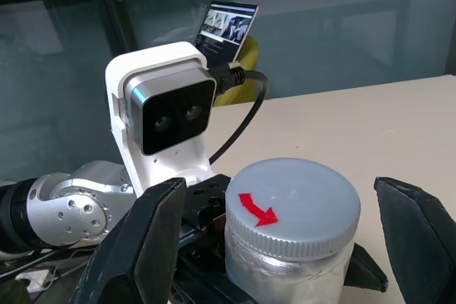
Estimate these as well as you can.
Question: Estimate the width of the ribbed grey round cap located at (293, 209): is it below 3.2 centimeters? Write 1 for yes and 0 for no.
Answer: 0

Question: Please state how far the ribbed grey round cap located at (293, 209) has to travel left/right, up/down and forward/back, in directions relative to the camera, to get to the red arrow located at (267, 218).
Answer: 1.0 centimeters to the left, 0.3 centimeters down, 0.4 centimeters back.

